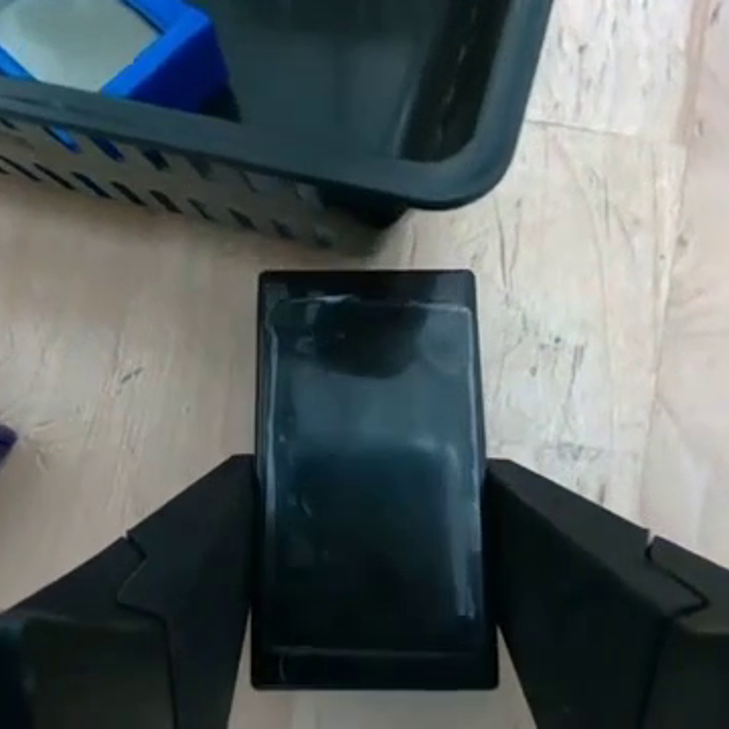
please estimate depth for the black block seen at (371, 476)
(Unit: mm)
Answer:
89 millimeters.
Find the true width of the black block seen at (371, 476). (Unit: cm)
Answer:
3.1 centimeters
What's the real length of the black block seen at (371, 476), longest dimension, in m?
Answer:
Around 0.056 meters, longest side.
